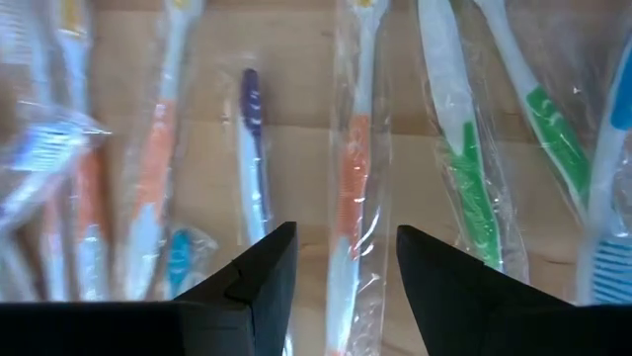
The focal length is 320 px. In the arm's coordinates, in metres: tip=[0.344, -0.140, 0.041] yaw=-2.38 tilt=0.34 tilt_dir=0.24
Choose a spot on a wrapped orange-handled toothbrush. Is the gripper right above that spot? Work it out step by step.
Wrapped orange-handled toothbrush: at (353, 188)
Where the gripper would land: (361, 214)
Gap right in the picture ≈ -0.005 m
Gap up in the picture ≈ 0.011 m
Picture right, in the arm's axes = (cos(yaw), sin(yaw)) = (cos(-2.38), sin(-2.38)) = (-0.724, -0.690)
Picture up, in the arm's axes = (-sin(yaw), cos(yaw)) = (0.690, -0.724)
Move = gap right · picture right + gap up · picture up = -0.005 · (-0.724, -0.690) + 0.011 · (0.690, -0.724) = (0.011, -0.005) m
New position = tip + move = (0.344, -0.140) + (0.011, -0.005) = (0.355, -0.145) m
Length of the move = √(0.011² + (-0.005)²) = 0.012 m
Lined up (within 0.02 m)? 0.012 < 0.02, so yes
